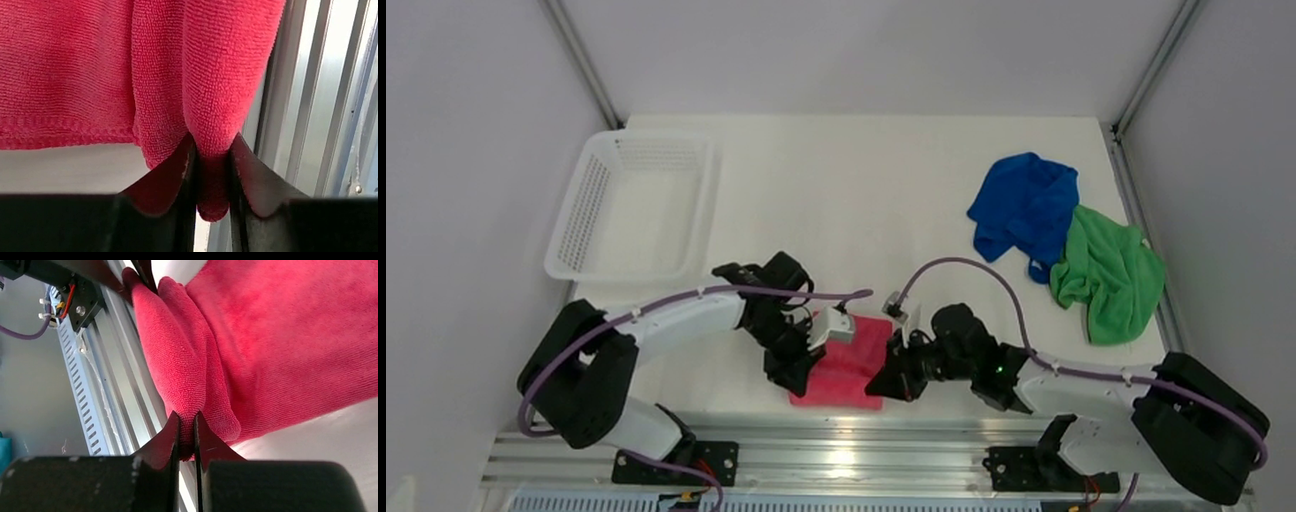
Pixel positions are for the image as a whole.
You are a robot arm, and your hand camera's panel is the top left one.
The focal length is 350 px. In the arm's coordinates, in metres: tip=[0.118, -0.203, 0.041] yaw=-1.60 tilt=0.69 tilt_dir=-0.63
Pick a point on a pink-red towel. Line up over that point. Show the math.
Pink-red towel: at (37, 13)
Where the gripper would land: (185, 111)
Offset right in the picture: about -0.062 m
Offset up in the picture: about 0.052 m
Picture right, in the arm's axes = (cos(yaw), sin(yaw)) = (cos(-1.60), sin(-1.60)) = (-0.029, -1.000)
Picture up, in the arm's axes = (-sin(yaw), cos(yaw)) = (1.000, -0.029)
Move = offset right * picture right + offset up * picture up = -0.062 * (-0.029, -1.000) + 0.052 * (1.000, -0.029) = (0.054, 0.060) m
Goal = tip + move = (0.118, -0.203) + (0.054, 0.060) = (0.172, -0.143) m
Length of the move = sqrt(0.054^2 + 0.060^2) = 0.081 m
Already lined up (within 0.02 m)? 0.081 >= 0.02, so no
